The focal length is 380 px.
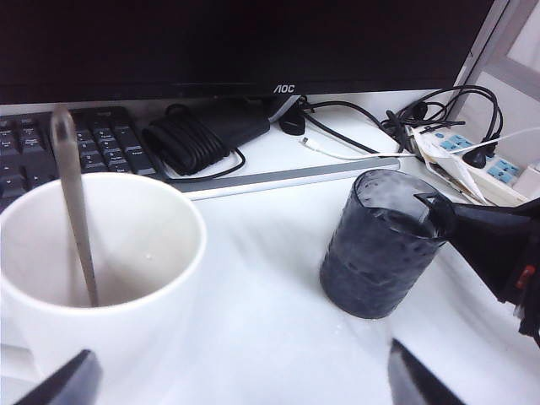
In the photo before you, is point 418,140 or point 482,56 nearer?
point 418,140

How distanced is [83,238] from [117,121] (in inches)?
9.47

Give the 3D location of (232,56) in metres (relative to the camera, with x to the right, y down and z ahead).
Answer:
(-0.041, -0.134, 0.348)

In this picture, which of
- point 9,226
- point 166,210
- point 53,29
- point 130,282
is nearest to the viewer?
point 9,226

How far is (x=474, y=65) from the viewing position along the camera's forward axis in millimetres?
710

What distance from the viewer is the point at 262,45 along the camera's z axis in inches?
13.95

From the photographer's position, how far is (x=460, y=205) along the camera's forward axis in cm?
32.1

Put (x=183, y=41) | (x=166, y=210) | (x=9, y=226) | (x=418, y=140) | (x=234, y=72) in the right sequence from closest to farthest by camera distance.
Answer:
(x=9, y=226) < (x=166, y=210) < (x=183, y=41) < (x=234, y=72) < (x=418, y=140)

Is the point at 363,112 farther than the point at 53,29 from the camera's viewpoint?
Yes

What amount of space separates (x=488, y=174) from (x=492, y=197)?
0.119 feet

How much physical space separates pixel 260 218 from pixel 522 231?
0.218 m

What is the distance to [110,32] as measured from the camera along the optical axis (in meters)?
0.291

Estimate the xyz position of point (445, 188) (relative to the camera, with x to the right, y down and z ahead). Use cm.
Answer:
(21.6, -1.9, 49.2)

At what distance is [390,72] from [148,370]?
0.408 meters

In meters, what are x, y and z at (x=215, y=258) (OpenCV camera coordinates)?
(-0.053, 0.047, 0.328)

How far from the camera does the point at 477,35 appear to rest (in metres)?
0.479

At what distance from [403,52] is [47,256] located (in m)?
0.414

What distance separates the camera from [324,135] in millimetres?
536

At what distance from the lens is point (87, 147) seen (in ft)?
1.169

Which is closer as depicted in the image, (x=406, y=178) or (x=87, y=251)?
(x=87, y=251)

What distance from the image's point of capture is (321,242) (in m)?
0.370

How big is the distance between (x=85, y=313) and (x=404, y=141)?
52.3 centimetres

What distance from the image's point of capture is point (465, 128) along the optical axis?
72.7 centimetres
